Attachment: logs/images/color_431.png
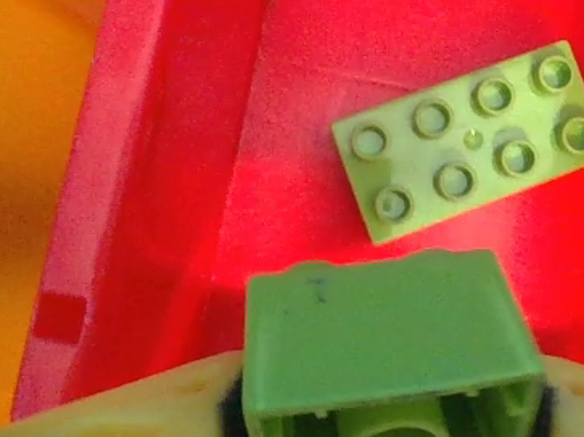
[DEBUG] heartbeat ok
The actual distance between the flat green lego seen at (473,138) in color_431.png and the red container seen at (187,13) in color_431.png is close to 0.074 m.
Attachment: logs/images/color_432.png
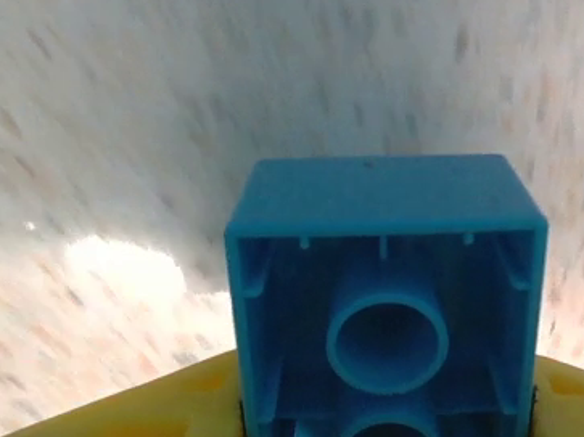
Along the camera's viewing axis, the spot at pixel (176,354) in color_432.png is 0.132 m out.
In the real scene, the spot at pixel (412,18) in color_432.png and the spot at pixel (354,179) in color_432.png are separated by 0.045 m, point to point.
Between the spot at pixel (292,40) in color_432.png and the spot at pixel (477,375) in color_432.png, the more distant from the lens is the spot at pixel (292,40) in color_432.png.
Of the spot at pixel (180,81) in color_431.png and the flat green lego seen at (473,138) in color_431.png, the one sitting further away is the flat green lego seen at (473,138) in color_431.png.
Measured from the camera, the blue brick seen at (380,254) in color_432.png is 0.073 m away.
